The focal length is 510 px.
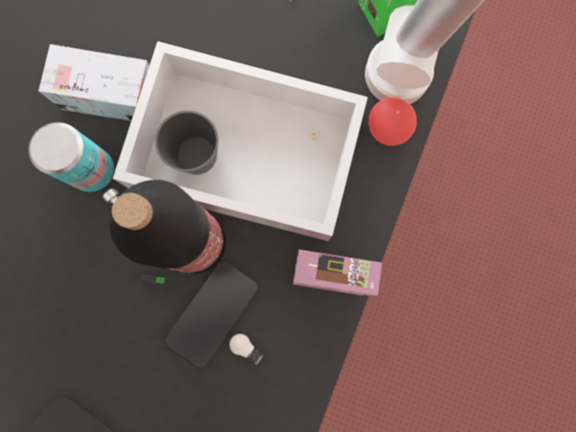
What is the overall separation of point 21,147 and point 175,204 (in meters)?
0.405

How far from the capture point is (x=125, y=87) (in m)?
0.716

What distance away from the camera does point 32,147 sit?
0.654 meters

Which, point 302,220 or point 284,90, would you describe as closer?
point 302,220

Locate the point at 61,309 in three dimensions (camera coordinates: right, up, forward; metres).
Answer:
(-0.319, -0.131, 0.746)

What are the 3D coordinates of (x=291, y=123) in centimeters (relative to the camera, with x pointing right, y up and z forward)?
(0.6, 14.0, 78.0)

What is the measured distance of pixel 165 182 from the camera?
53.0 cm

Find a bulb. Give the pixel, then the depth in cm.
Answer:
(244, 348), 71.3 cm

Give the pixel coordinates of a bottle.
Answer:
(165,228)

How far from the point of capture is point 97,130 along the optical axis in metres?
0.783

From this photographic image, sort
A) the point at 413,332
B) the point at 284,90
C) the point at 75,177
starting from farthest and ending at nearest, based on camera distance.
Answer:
1. the point at 413,332
2. the point at 284,90
3. the point at 75,177

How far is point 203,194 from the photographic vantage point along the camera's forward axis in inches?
27.26

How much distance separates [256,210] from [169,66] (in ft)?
0.840

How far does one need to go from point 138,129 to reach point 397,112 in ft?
1.162

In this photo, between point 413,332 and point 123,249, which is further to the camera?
point 413,332

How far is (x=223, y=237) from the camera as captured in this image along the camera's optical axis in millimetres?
727

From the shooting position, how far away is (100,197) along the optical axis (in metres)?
0.769

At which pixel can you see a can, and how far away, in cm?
(70,157), 65.2 cm

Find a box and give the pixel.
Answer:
(93, 81)

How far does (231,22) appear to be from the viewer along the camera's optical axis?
31.78 inches

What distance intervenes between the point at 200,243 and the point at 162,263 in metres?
0.056
